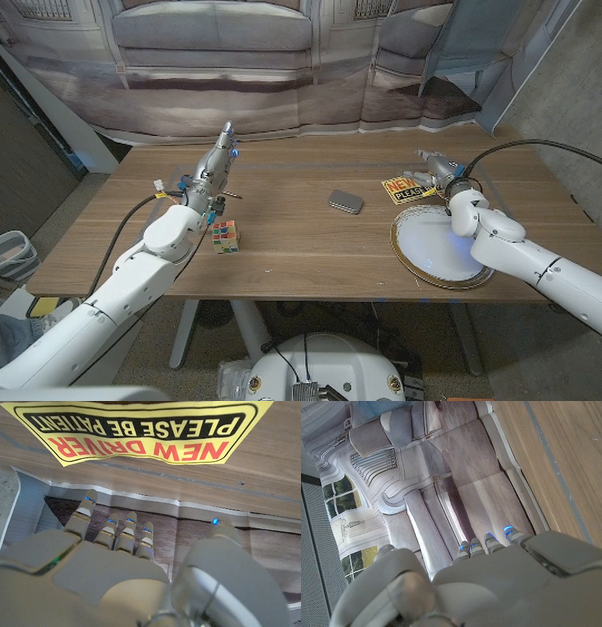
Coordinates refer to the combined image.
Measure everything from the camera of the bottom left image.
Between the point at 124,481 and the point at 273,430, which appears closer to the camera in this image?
the point at 273,430

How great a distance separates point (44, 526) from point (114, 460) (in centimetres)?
38.4

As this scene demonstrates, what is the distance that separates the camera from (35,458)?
294 millimetres

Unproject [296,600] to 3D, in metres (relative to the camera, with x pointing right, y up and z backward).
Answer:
(0.430, -0.236, -0.430)

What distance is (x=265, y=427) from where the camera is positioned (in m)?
0.136

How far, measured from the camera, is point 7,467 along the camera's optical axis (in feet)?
1.316

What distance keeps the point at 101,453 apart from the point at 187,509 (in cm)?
34.8

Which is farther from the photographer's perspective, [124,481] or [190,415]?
[124,481]

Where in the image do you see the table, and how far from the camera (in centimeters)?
[296, 470], 20.0 centimeters

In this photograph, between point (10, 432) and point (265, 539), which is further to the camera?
point (265, 539)

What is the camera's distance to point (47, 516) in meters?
0.462

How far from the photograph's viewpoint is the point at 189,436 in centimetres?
15.2

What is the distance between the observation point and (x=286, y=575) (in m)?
0.432

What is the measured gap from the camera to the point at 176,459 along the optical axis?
19.9 centimetres

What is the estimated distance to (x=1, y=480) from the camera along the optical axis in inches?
18.10

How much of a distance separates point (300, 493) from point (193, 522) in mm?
250

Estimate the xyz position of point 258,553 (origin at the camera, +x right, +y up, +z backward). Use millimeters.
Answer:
(338, -114, -453)

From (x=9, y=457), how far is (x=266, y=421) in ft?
1.546

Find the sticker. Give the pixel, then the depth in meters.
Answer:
[133,429], 0.153 meters
